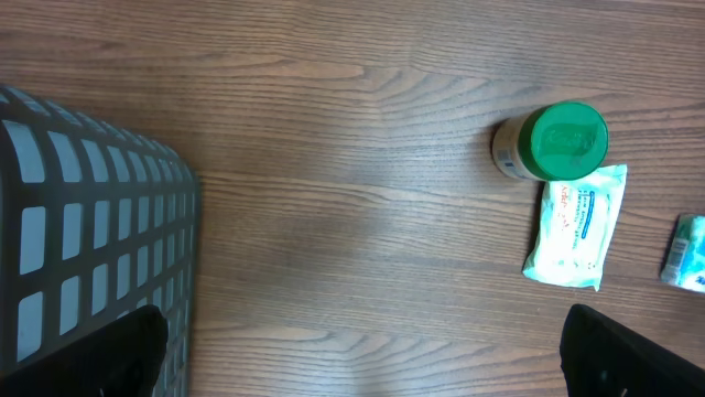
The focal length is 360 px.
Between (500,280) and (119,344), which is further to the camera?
(500,280)

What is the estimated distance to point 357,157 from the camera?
377 millimetres

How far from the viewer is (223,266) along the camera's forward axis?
15.20 inches

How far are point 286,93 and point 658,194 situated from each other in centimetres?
41.1

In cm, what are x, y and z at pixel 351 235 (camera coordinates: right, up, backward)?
(-0.2, -3.8, -38.3)

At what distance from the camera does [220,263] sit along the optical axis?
1.266ft

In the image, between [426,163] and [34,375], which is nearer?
[34,375]

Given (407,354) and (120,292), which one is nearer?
(120,292)

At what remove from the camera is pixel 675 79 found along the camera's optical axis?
37.2 cm

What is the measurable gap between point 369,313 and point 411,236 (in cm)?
9.6

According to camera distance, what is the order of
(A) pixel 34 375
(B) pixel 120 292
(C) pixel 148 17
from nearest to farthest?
1. (A) pixel 34 375
2. (B) pixel 120 292
3. (C) pixel 148 17

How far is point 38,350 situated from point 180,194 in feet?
0.558

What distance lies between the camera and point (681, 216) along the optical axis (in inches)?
15.04

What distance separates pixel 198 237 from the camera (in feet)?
1.250

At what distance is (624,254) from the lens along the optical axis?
0.385 m

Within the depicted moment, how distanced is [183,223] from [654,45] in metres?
0.504

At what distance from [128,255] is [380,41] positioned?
29.9cm

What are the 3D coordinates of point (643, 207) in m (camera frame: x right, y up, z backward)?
(0.313, -0.009, -0.381)

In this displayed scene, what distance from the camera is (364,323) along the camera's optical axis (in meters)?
0.390

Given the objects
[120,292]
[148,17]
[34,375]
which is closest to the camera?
[34,375]

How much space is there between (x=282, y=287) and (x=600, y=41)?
1.392ft

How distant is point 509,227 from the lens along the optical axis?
383 mm

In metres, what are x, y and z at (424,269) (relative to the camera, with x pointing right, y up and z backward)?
(0.077, -0.075, -0.386)
